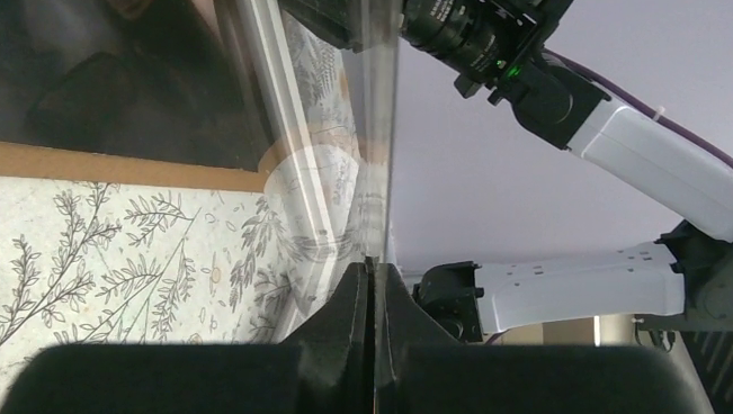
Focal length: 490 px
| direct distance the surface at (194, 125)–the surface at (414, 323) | 215 mm |
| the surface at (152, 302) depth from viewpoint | 229 mm |
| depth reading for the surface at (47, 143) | 174 mm |
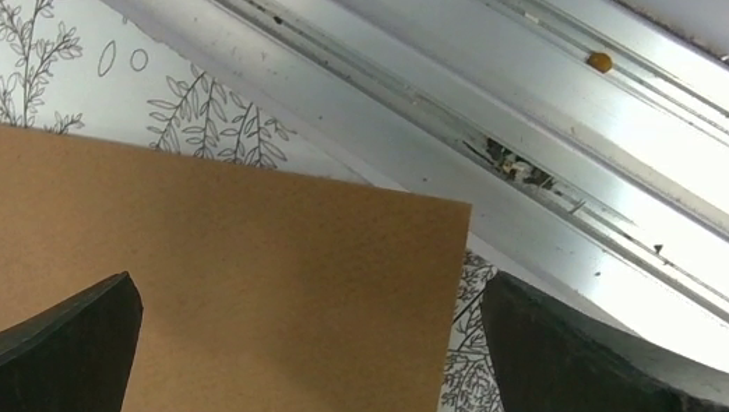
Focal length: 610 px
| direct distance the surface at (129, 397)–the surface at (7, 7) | 133 mm |
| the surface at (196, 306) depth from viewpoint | 185 mm |
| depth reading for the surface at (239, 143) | 172 mm |
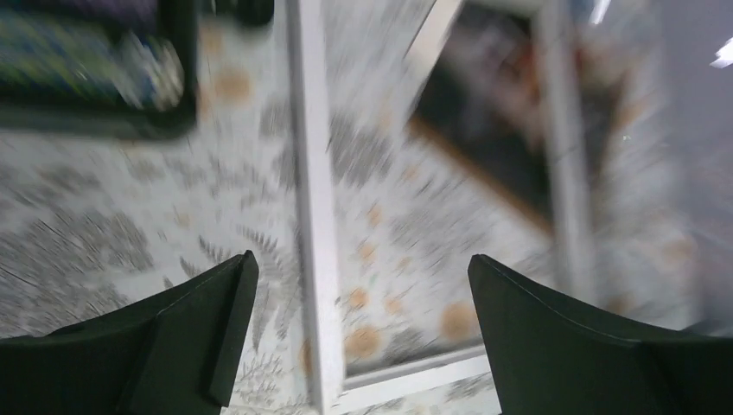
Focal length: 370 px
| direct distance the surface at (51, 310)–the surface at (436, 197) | 327 mm |
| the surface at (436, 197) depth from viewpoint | 390 mm |
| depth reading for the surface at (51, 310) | 241 mm |
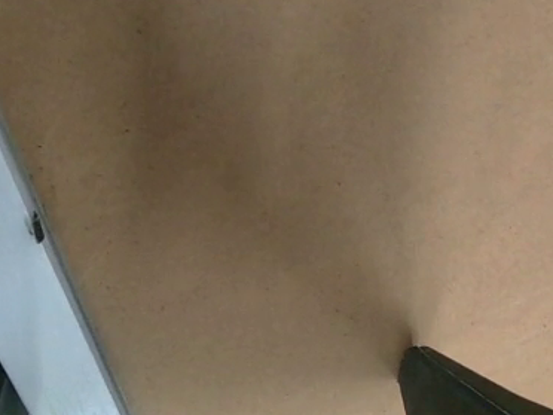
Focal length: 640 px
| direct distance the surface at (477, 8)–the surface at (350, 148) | 37 mm |
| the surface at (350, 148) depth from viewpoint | 139 mm |
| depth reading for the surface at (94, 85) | 122 mm |
